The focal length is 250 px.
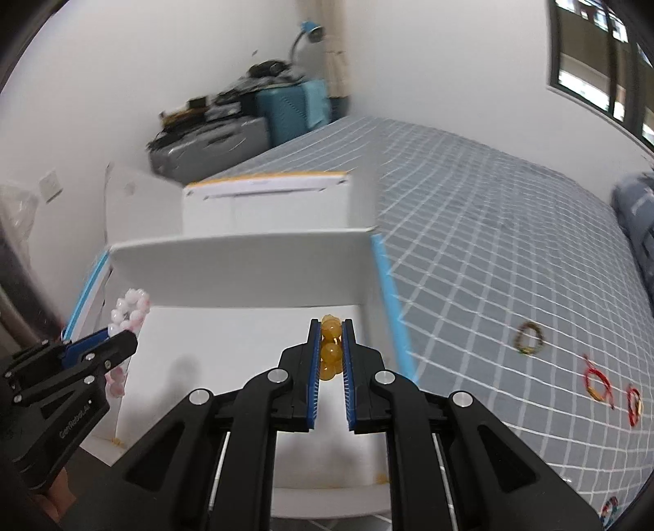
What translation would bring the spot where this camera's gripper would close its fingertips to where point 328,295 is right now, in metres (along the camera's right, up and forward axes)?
(-0.008, 0.000, 0.178)

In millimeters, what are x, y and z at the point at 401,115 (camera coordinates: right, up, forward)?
(328, 732, 1039)

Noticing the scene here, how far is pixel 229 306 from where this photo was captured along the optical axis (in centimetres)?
31.6

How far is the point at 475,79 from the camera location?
72.8 cm

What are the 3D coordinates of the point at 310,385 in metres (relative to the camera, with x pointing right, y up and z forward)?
(-0.008, -0.040, 0.078)

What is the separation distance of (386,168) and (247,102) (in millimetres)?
654

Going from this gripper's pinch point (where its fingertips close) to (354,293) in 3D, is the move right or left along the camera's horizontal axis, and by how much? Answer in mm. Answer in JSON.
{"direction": "right", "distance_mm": 25}

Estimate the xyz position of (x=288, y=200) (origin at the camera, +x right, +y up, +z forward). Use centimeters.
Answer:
(-8.5, 12.3, 45.8)

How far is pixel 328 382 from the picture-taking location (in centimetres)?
25.3

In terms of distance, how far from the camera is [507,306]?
0.328 meters

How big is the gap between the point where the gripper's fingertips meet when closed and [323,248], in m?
0.138

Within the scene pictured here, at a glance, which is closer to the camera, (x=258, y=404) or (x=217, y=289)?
(x=258, y=404)

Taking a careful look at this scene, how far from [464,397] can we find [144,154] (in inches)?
44.12

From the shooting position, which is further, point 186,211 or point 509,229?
point 509,229

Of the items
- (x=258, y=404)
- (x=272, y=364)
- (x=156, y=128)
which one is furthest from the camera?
(x=156, y=128)

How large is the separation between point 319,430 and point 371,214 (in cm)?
23.3

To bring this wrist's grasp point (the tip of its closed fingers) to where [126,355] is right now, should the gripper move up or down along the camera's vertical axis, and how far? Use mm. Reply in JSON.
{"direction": "down", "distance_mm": 26}

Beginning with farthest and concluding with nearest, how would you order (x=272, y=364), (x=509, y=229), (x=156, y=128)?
(x=156, y=128) > (x=509, y=229) > (x=272, y=364)

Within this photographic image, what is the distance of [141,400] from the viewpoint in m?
0.211

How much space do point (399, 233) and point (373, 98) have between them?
0.983m

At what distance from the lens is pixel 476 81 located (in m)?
0.729

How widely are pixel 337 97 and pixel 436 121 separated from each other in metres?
0.494

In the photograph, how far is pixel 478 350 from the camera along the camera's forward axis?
0.896ft

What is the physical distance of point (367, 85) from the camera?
1028 millimetres

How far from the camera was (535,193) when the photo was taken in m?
0.652

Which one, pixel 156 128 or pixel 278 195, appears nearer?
pixel 278 195

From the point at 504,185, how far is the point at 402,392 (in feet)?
2.944
